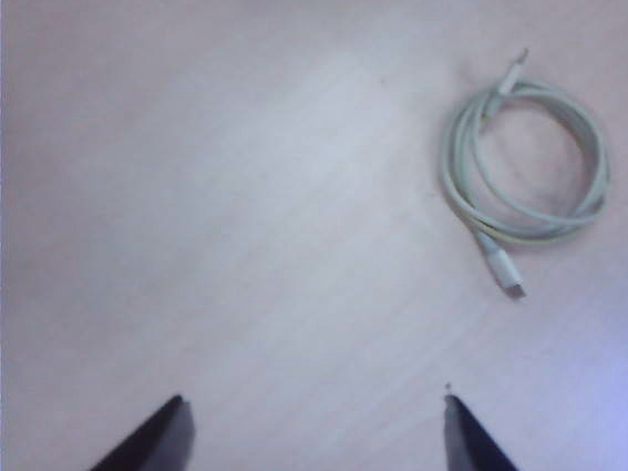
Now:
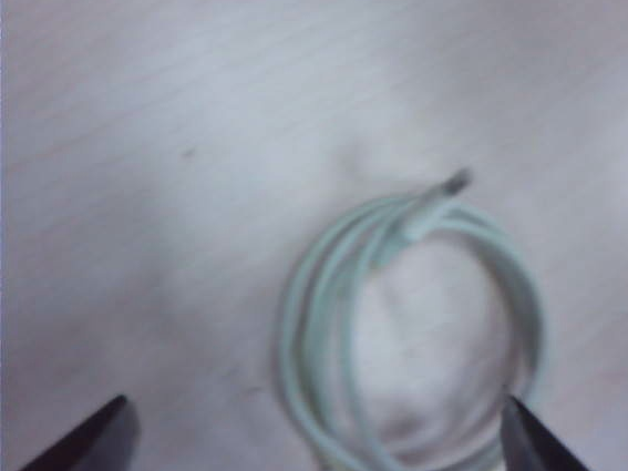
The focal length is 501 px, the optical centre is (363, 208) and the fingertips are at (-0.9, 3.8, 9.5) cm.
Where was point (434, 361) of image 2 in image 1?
[536, 178]
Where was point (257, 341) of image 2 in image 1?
[429, 171]
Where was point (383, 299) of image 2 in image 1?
[497, 144]
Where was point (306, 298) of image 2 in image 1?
[451, 142]
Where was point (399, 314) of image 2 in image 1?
[508, 152]
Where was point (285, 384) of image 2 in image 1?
[447, 187]
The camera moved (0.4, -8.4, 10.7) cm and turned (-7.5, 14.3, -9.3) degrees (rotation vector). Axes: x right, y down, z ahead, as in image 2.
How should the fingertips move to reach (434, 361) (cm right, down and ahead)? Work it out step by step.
In image 1: (536, 178)
Lens distortion: small
Without the rotation = (536, 178) rotated by (7.5, -14.3, 9.3) degrees = (414, 132)
Parallax in y = 132 − 361 = -229 px
Pixels from centre = 132 − 208 = -76 px
Depth = (focal length × move down − pixels from centre × move ahead) ÷ parallax = (501 × (-8.4) − (-76) × 10.7) ÷ (-229) = (-4208.4 − (-813.2)) ÷ (-229) = -3395.2 ÷ (-229) = 14.8 cm
Right of the camera = (x − centre x) × depth ÷ focal length = (434 − 363) × 14.8 ÷ 501 = 2.1 cm
Down from the camera = (y − centre y) × depth ÷ focal length = (361 − 208) × 14.8 ÷ 501 = 4.5 cm
Offset = (right, down, depth) − fingertips = (2.1, 4.5, 14.8) − (-0.9, 3.8, 9.5) = (3.0, 0.7, 5.3) cm
Would closing now pinch that exact spot? no
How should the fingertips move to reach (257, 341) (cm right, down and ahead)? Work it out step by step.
In image 1: (429, 171)
Lens distortion: small
Without the rotation = (429, 171) rotated by (7.5, -14.3, 9.3) degrees = (314, 105)
Parallax in y = 105 − 341 = -236 px
Pixels from centre = 105 − 208 = -103 px
Depth = (focal length × move down − pixels from centre × move ahead) ÷ parallax = (501 × (-8.4) − (-103) × 10.7) ÷ (-236) = (-4208.4 − (-1102.1)) ÷ (-236) = -3106.3 ÷ (-236) = 13.2 cm
Right of the camera = (x − centre x) × depth ÷ focal length = (257 − 363) × 13.2 ÷ 501 = -2.8 cm
Down from the camera = (y − centre y) × depth ÷ focal length = (341 − 208) × 13.2 ÷ 501 = 3.5 cm
Offset = (right, down, depth) − fingertips = (-2.8, 3.5, 13.2) − (-0.9, 3.8, 9.5) = (-1.9, -0.3, 3.7) cm
Would closing now pinch that exact spot? no
